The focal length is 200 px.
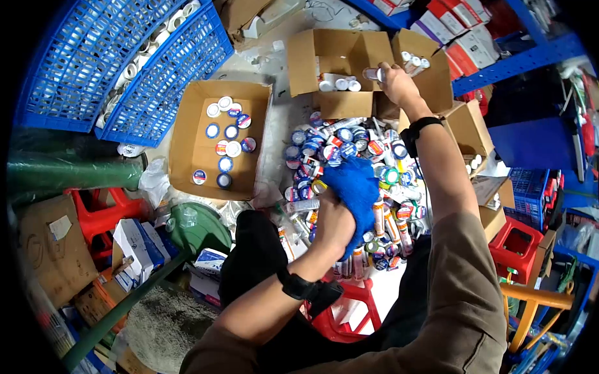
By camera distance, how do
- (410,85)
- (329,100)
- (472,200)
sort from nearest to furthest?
(472,200)
(410,85)
(329,100)

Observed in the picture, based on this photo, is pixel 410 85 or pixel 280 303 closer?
pixel 280 303

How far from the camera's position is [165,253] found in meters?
0.73

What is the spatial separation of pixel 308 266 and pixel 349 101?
583mm

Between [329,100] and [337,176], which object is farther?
[329,100]

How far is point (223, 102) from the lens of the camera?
2.663 ft

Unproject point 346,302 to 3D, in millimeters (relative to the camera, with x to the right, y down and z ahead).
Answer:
(259, 670, 986)

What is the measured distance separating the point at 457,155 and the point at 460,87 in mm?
883

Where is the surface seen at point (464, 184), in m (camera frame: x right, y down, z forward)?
(0.258, -0.004, 0.234)

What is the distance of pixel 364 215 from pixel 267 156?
2.175 ft

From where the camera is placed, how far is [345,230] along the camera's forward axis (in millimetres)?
271

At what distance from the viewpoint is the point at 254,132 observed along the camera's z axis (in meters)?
0.86

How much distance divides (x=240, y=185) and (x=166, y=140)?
1.685 feet

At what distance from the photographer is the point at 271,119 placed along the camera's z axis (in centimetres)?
87.1

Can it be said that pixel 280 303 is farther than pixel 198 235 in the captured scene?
No

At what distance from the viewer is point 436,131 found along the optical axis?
291mm

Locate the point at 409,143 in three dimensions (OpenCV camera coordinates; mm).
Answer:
(238, -96, 380)

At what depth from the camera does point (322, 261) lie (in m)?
0.27

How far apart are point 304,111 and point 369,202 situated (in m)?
0.69

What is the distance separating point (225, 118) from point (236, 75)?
23.3cm

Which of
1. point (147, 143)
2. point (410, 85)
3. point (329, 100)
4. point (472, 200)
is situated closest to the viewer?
point (472, 200)

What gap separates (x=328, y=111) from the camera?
67.4 centimetres

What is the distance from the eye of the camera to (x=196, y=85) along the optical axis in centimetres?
69.4
